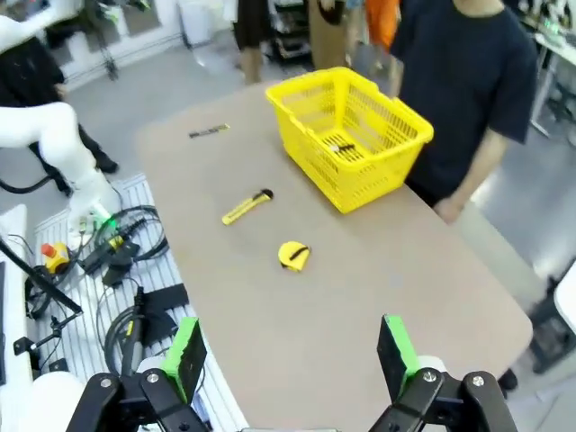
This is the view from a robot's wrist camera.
Input: By what amount is point (x=335, y=17) deeper than point (x=282, y=323)? Reply in plain English.
Output: Estimated 47.0 in.
Input: By what amount is point (x=529, y=255) deeper than point (x=317, y=359)? Reply in plain English.
Output: Estimated 43.2 in.
Input: By what amount is point (x=126, y=301) deeper than point (x=269, y=409)? Reply in plain English.
Output: Estimated 11.6 in.
Input: Quick sanity check: point (x=341, y=172) more than 14 in out from the camera? Yes or no?
Output: yes
